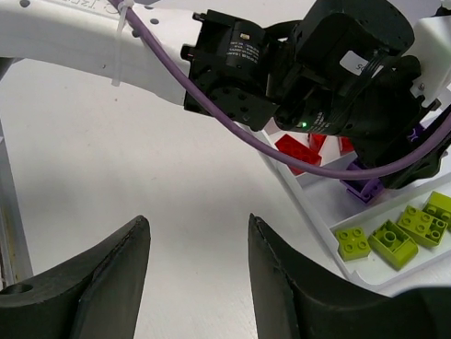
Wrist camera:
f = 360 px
Along where the gripper points, the separation between its tips and the purple lego at [365, 190] is 19 cm.
The red lego at [300, 150] is located 38 cm from the end effector's fingertips.
The left/right displacement of the purple lego at [365, 190] relative to the tool tip is 19 cm right.
